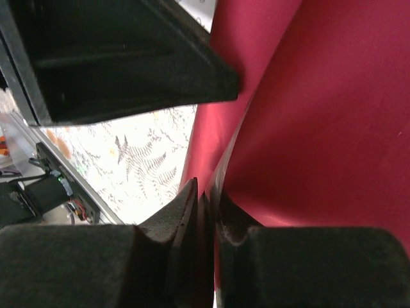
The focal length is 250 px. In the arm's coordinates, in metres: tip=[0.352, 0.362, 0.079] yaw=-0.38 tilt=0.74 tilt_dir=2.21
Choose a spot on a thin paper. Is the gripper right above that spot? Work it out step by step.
Thin paper: pixel (320, 128)
Where the gripper would land: (238, 159)
Gap right in the picture ≈ 0.044 m
Gap up in the picture ≈ 0.030 m
Picture right, in the arm's axes = (cos(yaw), sin(yaw)) = (cos(-0.38), sin(-0.38)) = (0.929, -0.371)
Picture up, in the arm's axes = (-sin(yaw), cos(yaw)) = (0.371, 0.929)
Move = gap right × picture right + gap up × picture up = 0.044 × (0.929, -0.371) + 0.030 × (0.371, 0.929) = (0.052, 0.012) m
New position = tip + move = (0.352, 0.362) + (0.052, 0.012) = (0.404, 0.374) m
Distance to move = √(0.052² + 0.012²) = 0.053 m
Lined up (within 0.02 m)? 0.053 ≥ 0.02, so no
